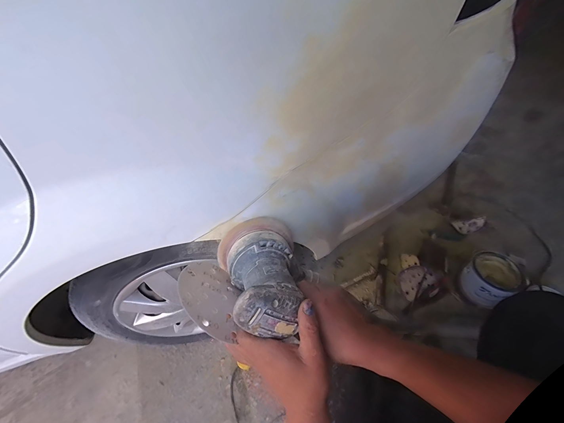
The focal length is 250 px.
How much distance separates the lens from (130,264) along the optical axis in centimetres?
51.2

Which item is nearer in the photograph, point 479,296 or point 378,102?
point 378,102

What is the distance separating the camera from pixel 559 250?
94.1 cm

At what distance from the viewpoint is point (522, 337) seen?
0.472m

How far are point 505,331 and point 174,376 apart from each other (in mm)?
910

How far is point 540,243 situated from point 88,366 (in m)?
1.771

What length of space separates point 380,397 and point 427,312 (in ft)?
1.669

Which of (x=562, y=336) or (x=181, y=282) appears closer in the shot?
(x=181, y=282)

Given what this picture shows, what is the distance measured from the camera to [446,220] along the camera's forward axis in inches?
43.78

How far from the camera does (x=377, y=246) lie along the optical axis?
105.6cm

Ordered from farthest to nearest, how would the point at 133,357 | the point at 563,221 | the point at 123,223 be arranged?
the point at 563,221
the point at 133,357
the point at 123,223

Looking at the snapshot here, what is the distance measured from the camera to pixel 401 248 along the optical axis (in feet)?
3.659

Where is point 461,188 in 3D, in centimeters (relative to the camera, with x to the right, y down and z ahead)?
(86.0, -10.9, 122.3)

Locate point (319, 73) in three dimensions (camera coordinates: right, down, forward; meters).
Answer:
(0.057, -0.207, 0.382)

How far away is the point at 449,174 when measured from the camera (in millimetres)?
1270

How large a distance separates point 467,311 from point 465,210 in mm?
474

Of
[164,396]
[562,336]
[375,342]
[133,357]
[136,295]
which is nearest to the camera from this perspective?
[375,342]

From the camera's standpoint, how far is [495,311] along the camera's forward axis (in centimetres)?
52.1

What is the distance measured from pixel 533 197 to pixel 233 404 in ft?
4.794

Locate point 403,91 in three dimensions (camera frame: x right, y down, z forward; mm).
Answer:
(232, -229, 485)

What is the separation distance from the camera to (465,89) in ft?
1.578

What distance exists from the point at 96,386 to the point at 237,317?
93.0 cm

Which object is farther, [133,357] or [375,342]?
[133,357]
